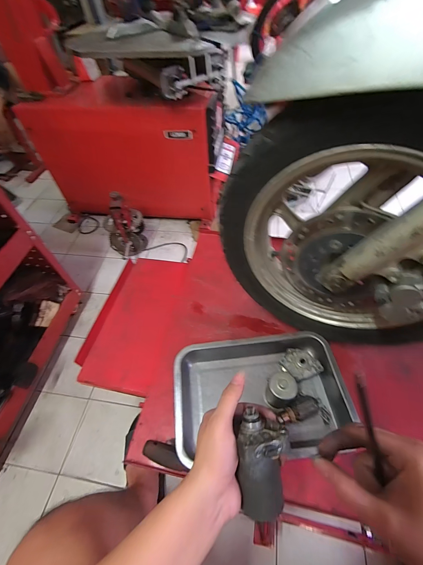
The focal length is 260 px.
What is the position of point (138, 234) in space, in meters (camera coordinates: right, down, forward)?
(-0.345, -0.227, 1.228)

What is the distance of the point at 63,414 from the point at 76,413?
0.135 feet

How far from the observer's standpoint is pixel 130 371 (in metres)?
0.564

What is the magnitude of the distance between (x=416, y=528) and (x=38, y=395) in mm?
1020

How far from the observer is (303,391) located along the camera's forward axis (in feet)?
1.681

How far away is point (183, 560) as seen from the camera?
231 millimetres

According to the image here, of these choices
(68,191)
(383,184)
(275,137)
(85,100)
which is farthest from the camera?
(68,191)

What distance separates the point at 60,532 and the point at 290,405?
14.55 inches

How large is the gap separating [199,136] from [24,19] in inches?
26.95

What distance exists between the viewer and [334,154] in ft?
1.066

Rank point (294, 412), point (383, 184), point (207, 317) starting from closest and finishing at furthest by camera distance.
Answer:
point (383, 184)
point (294, 412)
point (207, 317)

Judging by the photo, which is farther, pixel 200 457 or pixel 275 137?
pixel 275 137

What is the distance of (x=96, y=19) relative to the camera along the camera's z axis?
124.6 cm

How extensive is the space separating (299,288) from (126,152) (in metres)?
1.129

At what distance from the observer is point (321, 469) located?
24.7 centimetres

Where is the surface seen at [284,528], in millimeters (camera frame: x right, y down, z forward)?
(177, 594, 627)

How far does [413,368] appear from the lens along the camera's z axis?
1.757 ft

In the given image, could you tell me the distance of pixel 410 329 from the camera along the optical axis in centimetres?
44.0

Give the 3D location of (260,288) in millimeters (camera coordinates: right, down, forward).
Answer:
(102, 11, 536)

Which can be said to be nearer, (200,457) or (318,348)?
(200,457)

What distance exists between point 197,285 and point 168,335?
0.534 feet

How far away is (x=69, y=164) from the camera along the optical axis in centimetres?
122.9
